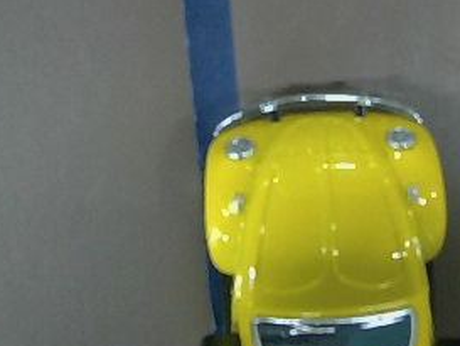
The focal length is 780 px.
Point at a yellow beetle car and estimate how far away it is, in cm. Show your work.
Position in the image: (324, 181)
Edge pixels: (232, 301), (429, 299)
Size in the image = sqrt((429 - 232)^2 + (301 - 299)^2) = 197 px
Physical size ≈ 3.6 cm
Depth = focal length * physical size / size in the image = 780 * 3.6 / 197 = 14.3 cm
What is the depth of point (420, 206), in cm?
15.2
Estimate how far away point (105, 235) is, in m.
0.174
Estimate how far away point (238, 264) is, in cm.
14.8
